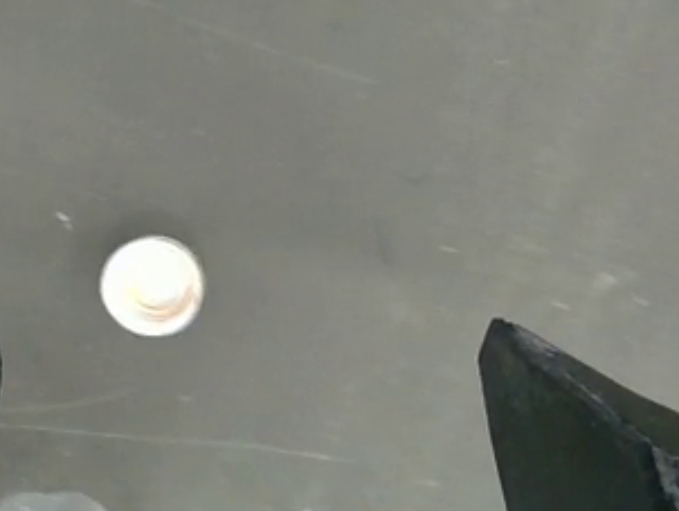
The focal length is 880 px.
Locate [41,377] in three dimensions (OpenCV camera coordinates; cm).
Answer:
(-10.1, 4.1, 28.8)

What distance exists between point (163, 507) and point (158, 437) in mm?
26

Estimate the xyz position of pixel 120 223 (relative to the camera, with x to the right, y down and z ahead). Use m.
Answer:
(-0.071, -0.010, 0.276)

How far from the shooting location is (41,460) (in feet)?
0.96

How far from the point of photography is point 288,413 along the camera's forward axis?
290 mm

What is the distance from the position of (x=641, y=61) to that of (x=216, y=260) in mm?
139

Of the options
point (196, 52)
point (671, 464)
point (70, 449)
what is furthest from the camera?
point (70, 449)

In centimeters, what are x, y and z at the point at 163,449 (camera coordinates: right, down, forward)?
(-6.0, 6.5, 29.3)

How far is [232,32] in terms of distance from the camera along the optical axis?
10.36 inches

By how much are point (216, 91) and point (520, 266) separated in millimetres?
108

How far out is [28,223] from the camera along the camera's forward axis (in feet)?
0.91

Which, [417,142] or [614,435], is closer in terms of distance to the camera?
[614,435]

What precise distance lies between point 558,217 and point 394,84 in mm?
64

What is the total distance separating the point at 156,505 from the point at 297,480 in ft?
0.16

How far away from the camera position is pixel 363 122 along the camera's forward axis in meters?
0.27

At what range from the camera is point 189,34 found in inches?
10.36

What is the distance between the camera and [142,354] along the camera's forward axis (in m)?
0.29

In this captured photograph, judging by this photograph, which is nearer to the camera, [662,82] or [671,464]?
[671,464]

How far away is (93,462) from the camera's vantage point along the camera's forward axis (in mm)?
294

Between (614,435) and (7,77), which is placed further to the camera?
(7,77)

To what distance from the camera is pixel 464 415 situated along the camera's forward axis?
289 mm

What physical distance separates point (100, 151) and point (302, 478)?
0.13m

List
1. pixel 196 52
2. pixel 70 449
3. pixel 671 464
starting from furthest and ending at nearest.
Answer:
1. pixel 70 449
2. pixel 196 52
3. pixel 671 464
